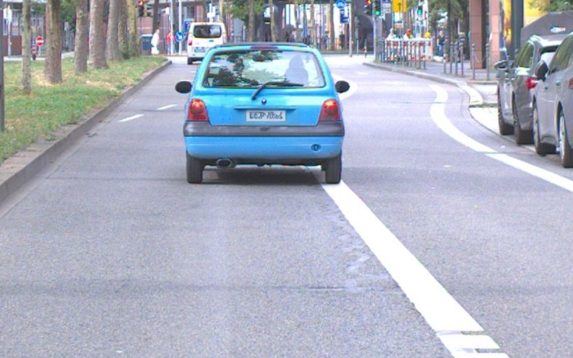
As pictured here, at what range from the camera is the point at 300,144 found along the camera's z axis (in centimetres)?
2304

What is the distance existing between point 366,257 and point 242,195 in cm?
605

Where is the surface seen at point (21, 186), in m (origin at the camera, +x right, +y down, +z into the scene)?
(-2.30, 0.07, 21.02)

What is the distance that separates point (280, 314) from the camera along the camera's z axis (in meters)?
12.9

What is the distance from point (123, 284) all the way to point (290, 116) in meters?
8.80

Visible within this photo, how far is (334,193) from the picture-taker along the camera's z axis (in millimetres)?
22817

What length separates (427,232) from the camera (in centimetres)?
1824

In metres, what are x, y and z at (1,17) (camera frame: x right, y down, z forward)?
(-3.59, -2.02, 30.36)

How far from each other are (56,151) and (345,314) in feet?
45.4

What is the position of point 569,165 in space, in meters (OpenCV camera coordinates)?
(3.20, -0.15, 27.48)

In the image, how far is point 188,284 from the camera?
14.3 m

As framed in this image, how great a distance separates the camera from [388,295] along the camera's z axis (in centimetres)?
1408

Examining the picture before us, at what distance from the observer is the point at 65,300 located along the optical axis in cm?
1352

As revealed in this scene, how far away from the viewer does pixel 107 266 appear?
50.7 feet

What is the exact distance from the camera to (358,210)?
20527 mm

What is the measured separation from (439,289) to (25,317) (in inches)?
110

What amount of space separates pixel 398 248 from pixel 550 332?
4.86 meters
